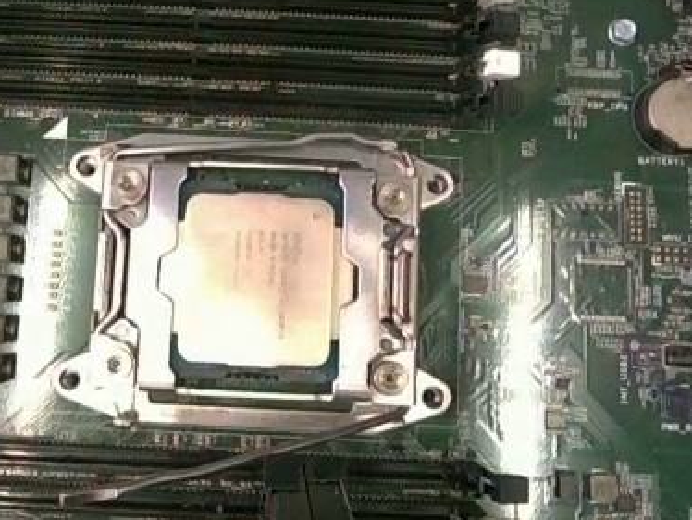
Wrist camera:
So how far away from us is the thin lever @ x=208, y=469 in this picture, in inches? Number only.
7.3
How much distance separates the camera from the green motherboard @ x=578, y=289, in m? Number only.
0.205
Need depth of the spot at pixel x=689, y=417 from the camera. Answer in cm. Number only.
20.6
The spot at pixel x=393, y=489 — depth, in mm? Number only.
192
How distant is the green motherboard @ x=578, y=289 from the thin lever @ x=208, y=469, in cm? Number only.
10.8
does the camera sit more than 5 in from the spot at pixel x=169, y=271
Yes.
